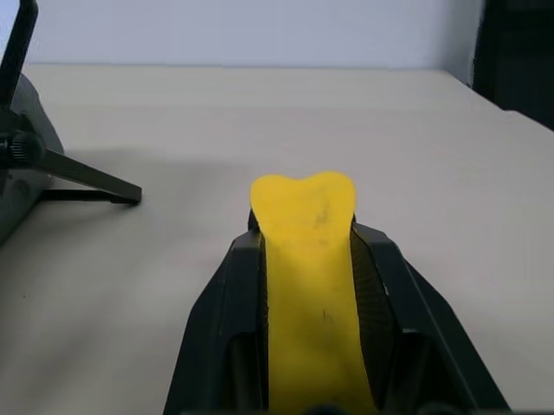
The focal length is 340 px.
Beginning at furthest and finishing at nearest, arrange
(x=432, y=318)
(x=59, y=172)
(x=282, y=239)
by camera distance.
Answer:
(x=59, y=172), (x=282, y=239), (x=432, y=318)

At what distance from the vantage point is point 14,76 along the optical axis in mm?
115

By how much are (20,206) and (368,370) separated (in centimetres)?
20.8

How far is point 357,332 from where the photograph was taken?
8.3 centimetres

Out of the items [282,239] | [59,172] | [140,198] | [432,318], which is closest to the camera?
[432,318]

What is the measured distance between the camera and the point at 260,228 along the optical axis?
0.10 meters

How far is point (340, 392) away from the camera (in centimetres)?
7.7

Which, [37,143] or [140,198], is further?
[140,198]

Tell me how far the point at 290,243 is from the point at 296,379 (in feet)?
0.11

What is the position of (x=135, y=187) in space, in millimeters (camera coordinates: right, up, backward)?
(-80, 12, -198)

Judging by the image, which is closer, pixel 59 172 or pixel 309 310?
pixel 309 310

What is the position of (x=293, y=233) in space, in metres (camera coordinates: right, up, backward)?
(0.006, -0.007, -0.097)

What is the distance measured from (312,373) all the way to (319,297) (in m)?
0.02

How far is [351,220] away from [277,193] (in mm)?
24

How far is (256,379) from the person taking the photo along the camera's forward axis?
2.53 inches

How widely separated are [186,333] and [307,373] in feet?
0.11

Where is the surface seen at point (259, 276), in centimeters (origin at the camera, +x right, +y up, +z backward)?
(-0.3, -1.5, -7.2)

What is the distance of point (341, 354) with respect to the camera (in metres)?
0.08

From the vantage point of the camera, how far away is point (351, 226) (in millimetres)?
98

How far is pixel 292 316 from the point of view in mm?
86

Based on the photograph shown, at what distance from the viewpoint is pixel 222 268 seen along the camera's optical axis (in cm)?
7.6

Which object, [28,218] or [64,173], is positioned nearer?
[64,173]
